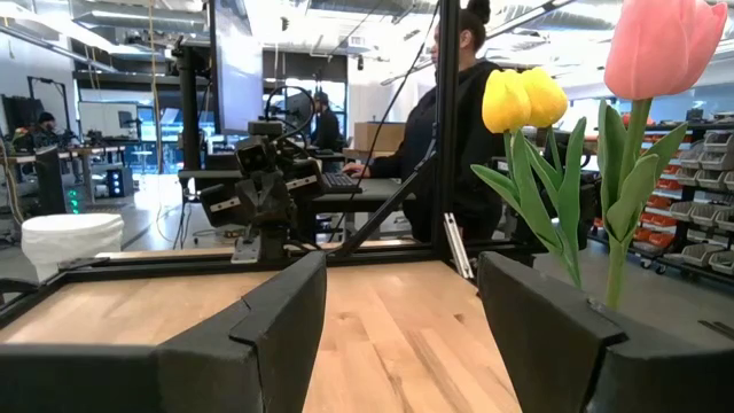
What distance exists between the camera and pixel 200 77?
1.262m

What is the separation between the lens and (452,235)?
80.5cm

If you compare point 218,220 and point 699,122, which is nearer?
point 218,220

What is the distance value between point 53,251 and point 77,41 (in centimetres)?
475.8

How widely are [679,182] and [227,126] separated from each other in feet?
12.184

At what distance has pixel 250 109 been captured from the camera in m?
1.452

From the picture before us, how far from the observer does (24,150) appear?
12.271 ft

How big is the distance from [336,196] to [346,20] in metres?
4.438

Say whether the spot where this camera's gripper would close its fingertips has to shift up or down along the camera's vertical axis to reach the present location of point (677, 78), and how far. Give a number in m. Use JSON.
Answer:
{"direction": "up", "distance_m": 0.078}

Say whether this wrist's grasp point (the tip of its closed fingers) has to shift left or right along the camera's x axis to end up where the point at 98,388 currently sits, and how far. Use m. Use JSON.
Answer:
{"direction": "left", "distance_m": 0.036}

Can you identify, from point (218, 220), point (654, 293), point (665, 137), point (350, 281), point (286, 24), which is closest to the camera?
point (665, 137)

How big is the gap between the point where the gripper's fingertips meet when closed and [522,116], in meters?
0.211

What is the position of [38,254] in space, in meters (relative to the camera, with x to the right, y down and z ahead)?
(-1.815, 0.240, 2.011)

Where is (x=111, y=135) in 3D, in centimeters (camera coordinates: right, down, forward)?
(-371.6, -106.9, 529.6)

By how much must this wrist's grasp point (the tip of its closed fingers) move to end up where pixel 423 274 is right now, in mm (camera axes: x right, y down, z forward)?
(99, 112, 645)

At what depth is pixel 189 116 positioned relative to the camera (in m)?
1.245

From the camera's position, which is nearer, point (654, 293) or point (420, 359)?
point (420, 359)

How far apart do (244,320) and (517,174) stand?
0.258 meters

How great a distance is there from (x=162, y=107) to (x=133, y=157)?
88.3 cm

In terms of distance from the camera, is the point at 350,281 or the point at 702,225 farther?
the point at 702,225

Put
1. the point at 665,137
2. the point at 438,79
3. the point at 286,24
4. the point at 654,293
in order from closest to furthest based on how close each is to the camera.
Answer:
the point at 665,137, the point at 438,79, the point at 654,293, the point at 286,24

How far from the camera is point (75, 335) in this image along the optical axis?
504 millimetres

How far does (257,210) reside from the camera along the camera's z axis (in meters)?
0.551

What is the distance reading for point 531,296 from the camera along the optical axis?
7.7 cm

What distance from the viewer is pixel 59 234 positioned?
2.009 metres

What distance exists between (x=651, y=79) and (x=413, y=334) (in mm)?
438

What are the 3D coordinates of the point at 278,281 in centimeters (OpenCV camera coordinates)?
(-2.1, 1.6, 8.3)
